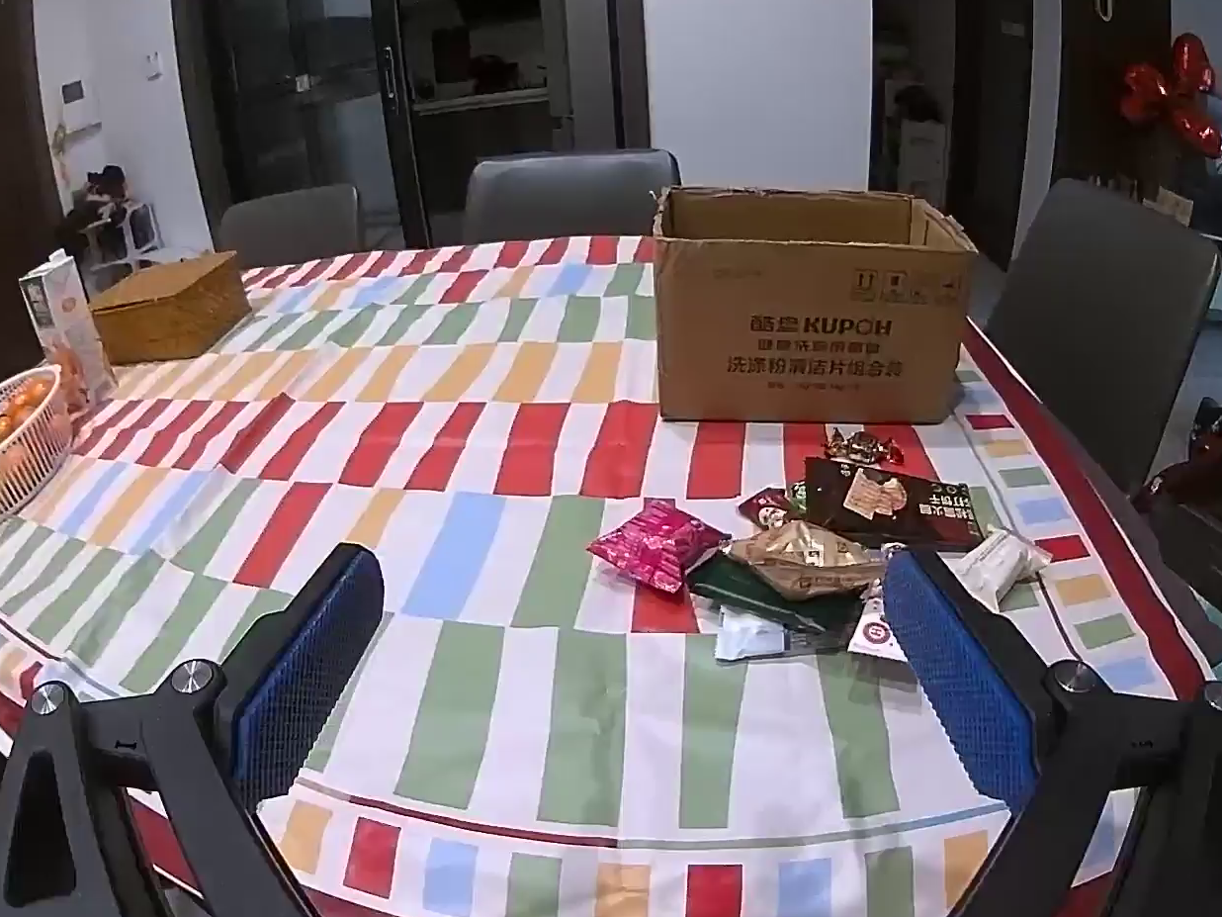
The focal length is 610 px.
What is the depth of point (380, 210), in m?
1.834
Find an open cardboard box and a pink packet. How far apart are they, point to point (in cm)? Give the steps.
Open cardboard box: pixel (814, 308), depth ≈ 40.8 cm
Pink packet: pixel (655, 545), depth ≈ 33.1 cm
Difference in the image plane ≈ 18.1 cm
Depth difference = 40.8 − 33.1 = 7.7 cm
Distance = √(difference in the image plane² + depth difference²) = √(18.1² + 7.7²) = 19.7 cm
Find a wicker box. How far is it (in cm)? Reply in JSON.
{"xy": [171, 308], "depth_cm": 61.2}
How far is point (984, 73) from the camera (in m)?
2.676
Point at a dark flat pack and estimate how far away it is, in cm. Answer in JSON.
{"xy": [893, 501], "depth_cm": 34.9}
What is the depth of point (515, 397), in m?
0.523
